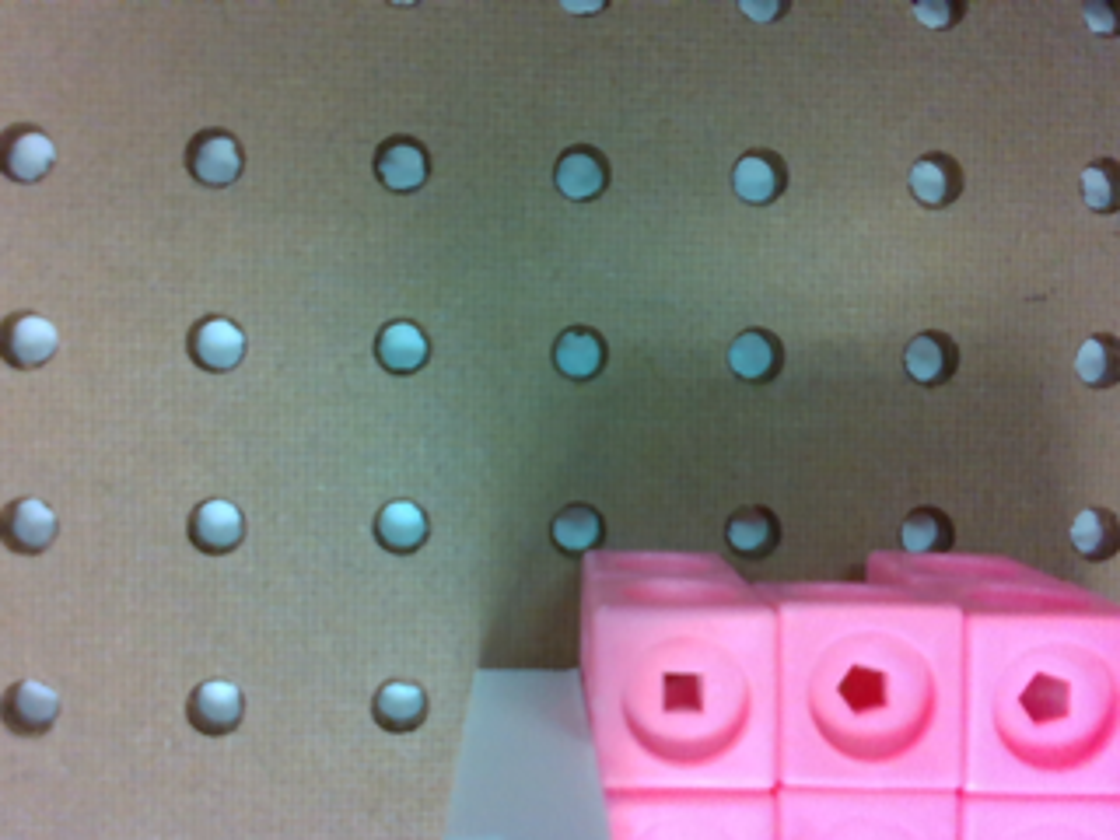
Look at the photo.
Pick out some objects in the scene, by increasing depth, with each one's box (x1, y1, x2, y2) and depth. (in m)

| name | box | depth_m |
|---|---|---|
| white plastic part | [7, 133, 56, 182] | 0.149 |
| white plastic part | [7, 315, 60, 368] | 0.150 |
| white plastic part | [10, 497, 60, 553] | 0.151 |
| white plastic part | [192, 136, 242, 186] | 0.151 |
| white plastic part | [196, 318, 245, 371] | 0.152 |
| white plastic part | [10, 679, 60, 732] | 0.152 |
| white plastic part | [192, 500, 245, 553] | 0.152 |
| white plastic part | [378, 144, 427, 192] | 0.153 |
| white plastic part | [378, 322, 430, 374] | 0.153 |
| white plastic part | [374, 500, 427, 553] | 0.154 |
| white plastic part | [556, 150, 606, 203] | 0.154 |
| white plastic part | [553, 329, 606, 382] | 0.155 |
| white plastic part | [553, 504, 602, 553] | 0.157 |

